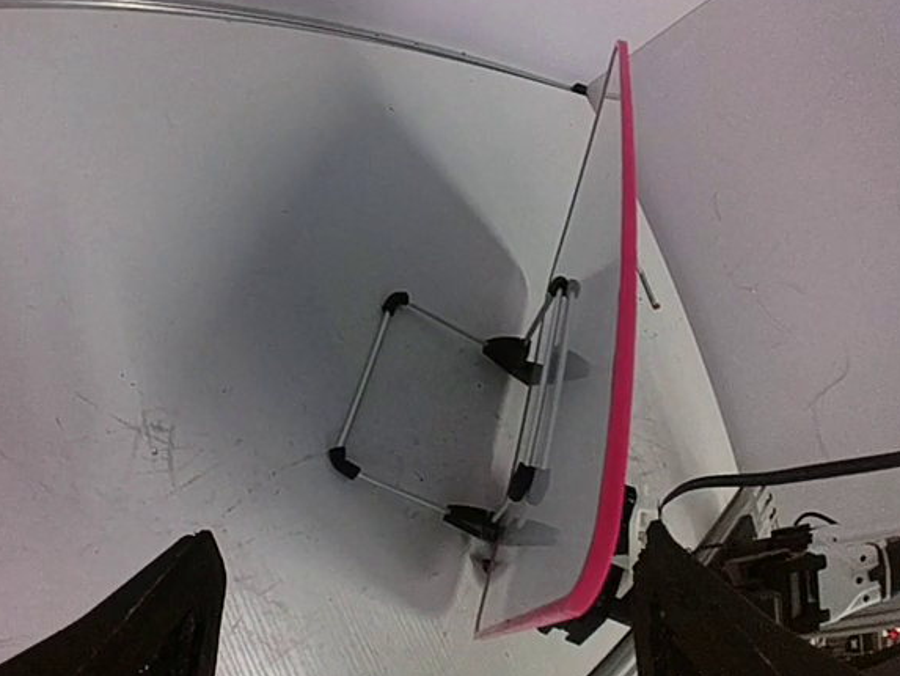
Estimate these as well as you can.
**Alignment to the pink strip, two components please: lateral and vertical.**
0.041 m right, 0.057 m down.

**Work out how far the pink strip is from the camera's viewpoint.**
Around 0.139 m.

